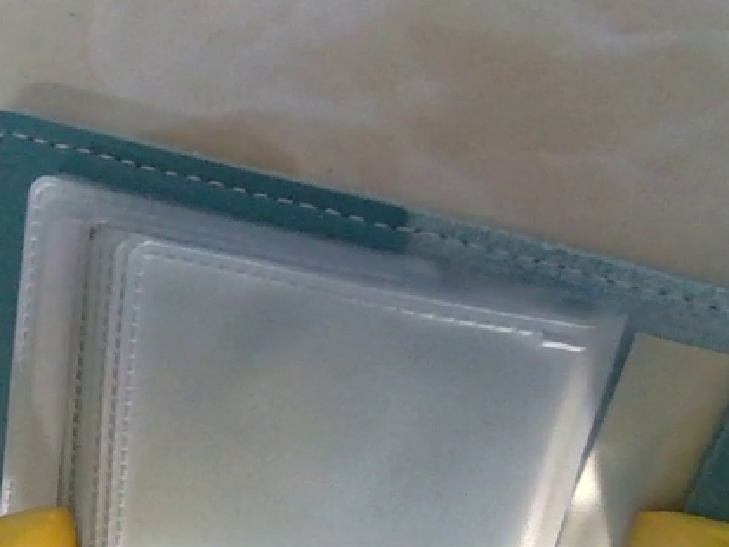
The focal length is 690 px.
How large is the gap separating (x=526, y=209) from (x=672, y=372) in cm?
2.8

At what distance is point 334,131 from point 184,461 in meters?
0.051

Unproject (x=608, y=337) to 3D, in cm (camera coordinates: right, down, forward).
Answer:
(3.1, 0.8, 8.6)

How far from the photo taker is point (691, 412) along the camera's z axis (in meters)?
0.087

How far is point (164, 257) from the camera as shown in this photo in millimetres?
88

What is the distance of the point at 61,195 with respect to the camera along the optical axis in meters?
0.090

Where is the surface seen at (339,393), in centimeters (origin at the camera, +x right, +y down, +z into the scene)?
(-0.3, 1.6, 8.9)

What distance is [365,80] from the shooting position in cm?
8.5

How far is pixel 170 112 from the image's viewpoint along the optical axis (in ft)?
0.296

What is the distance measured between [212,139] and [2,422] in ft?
0.181

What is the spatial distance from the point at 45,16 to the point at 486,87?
0.193ft

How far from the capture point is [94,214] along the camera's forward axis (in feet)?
0.293

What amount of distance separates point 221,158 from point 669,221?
57 millimetres

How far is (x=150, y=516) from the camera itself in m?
0.099

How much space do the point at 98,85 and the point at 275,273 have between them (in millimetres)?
36

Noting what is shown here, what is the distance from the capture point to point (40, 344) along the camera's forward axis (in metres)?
0.097

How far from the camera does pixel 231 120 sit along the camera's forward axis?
89 millimetres

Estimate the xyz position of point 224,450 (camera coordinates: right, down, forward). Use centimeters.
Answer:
(-2.0, 2.5, 9.5)
